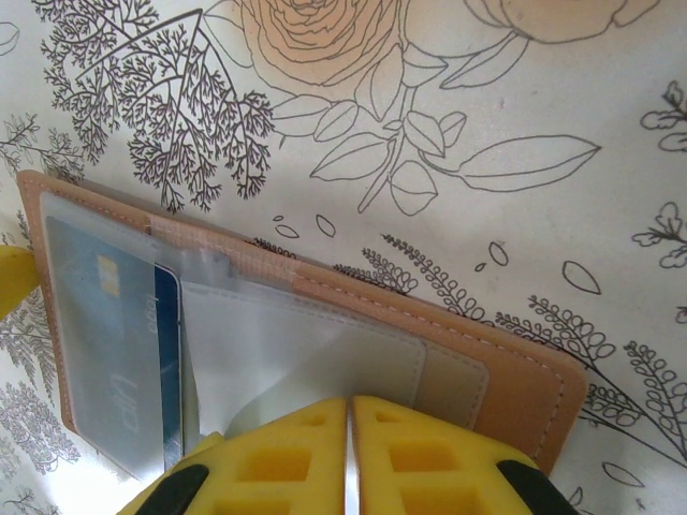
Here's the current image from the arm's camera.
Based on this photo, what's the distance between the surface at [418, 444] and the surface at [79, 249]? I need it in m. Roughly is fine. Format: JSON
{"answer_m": 0.11}
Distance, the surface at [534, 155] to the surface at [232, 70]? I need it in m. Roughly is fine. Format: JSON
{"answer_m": 0.06}
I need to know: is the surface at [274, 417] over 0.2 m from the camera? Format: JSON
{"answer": false}
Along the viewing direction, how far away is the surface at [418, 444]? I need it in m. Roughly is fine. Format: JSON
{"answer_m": 0.07}
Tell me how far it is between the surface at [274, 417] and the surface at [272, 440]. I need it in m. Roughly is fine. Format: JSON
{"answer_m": 0.04}
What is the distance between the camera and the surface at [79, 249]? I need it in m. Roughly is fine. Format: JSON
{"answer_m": 0.12}
